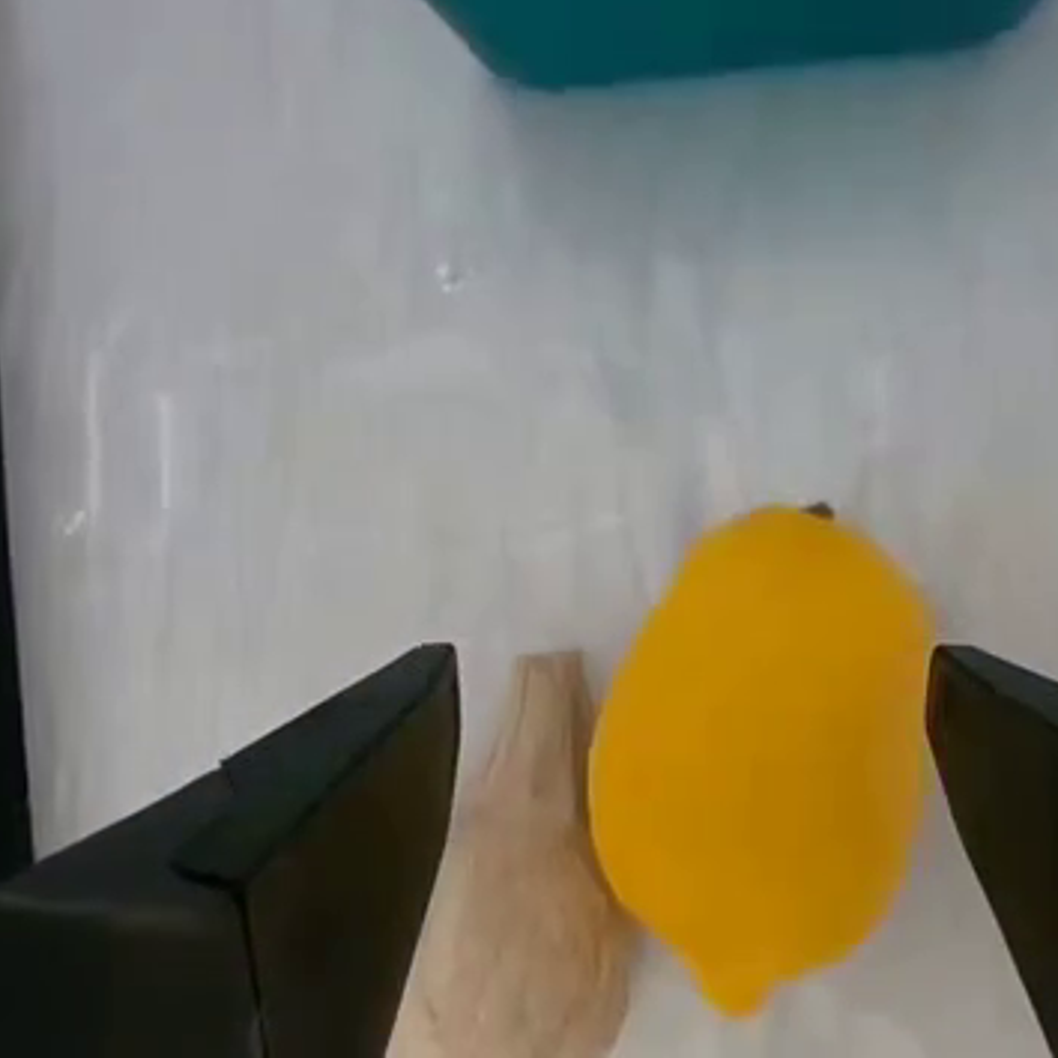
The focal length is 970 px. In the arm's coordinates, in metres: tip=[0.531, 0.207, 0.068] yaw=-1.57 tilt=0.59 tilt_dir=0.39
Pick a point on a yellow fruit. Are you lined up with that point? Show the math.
Yellow fruit: pixel (760, 742)
Spot straight below the gripper: (735, 702)
Offset right in the image ≈ 0.003 m
Offset up in the image ≈ -0.005 m
Image right, in the arm's axes = (cos(yaw), sin(yaw)) = (cos(-1.57), sin(-1.57)) = (0.001, -1.000)
Image up, in the arm's axes = (-sin(yaw), cos(yaw)) = (1.000, 0.001)
Move = offset right * image right + offset up * image up = 0.003 * (0.001, -1.000) + (-0.005) * (1.000, 0.001) = (-0.005, -0.003) m
Target = tip + move = (0.531, 0.207) + (-0.005, -0.003) = (0.526, 0.204) m
Length of the move = sqrt((-0.005)^2 + (-0.003)^2) = 0.006 m
Lined up (within 0.02 m)? 0.006 < 0.02, so yes
